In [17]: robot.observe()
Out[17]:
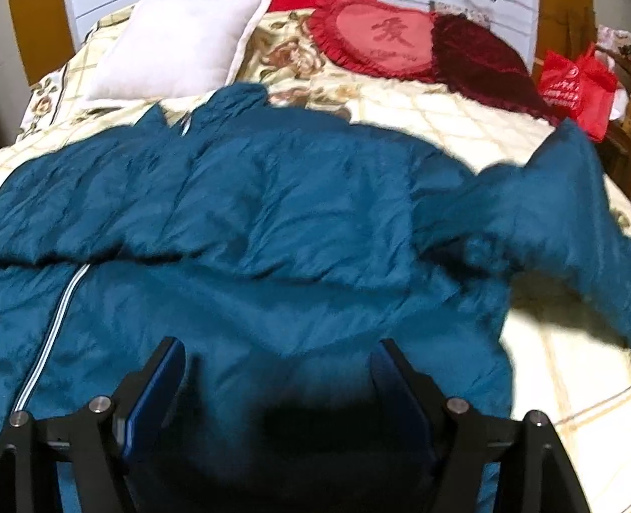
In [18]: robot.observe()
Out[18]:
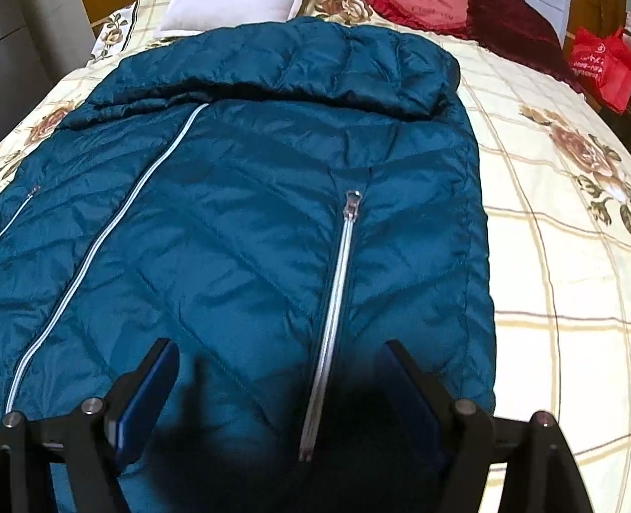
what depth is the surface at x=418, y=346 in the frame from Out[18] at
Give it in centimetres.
13.6 centimeters

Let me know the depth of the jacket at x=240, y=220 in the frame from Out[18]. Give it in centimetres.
18.5 centimeters

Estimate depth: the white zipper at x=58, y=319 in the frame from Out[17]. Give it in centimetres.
14.6 centimeters

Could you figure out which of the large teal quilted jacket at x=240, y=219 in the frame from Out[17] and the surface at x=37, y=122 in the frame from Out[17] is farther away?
The surface at x=37, y=122 in the frame from Out[17]

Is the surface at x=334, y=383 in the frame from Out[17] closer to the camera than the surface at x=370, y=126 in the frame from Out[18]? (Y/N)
Y

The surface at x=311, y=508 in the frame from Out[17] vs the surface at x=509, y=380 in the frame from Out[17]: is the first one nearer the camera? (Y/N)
Y

